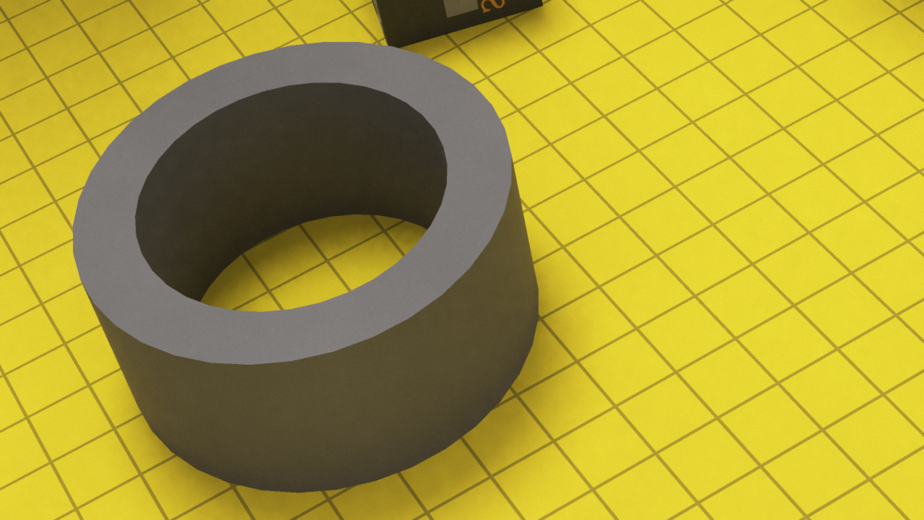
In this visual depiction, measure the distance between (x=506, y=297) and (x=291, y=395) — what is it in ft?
0.189

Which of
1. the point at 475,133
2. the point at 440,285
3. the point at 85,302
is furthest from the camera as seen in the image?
the point at 85,302

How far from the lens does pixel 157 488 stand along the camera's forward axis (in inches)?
18.46

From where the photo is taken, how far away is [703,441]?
45.2cm

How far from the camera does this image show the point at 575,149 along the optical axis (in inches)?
20.66

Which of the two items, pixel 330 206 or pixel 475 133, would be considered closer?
pixel 475 133

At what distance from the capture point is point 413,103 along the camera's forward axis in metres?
0.476

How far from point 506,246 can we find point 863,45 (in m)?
0.142

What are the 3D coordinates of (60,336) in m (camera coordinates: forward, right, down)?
(0.508, -0.105, 0.020)

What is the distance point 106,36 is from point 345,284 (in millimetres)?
139

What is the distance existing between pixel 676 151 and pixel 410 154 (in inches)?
2.95

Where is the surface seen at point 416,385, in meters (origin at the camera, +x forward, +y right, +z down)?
(0.443, -0.010, 0.029)

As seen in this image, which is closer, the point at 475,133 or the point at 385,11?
the point at 475,133

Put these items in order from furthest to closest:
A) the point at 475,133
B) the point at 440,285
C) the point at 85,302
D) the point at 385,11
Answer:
1. the point at 385,11
2. the point at 85,302
3. the point at 475,133
4. the point at 440,285

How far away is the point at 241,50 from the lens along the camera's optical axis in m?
0.577

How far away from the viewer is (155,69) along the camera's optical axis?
22.71 inches

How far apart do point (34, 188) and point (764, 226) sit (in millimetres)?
206

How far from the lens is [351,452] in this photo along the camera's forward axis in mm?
451

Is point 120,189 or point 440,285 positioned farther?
point 120,189

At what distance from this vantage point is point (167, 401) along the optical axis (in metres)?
0.452

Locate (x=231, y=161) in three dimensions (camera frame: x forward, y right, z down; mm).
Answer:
(498, -59, -25)

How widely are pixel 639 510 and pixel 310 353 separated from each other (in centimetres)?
8.4

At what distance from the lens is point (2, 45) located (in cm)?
59.7
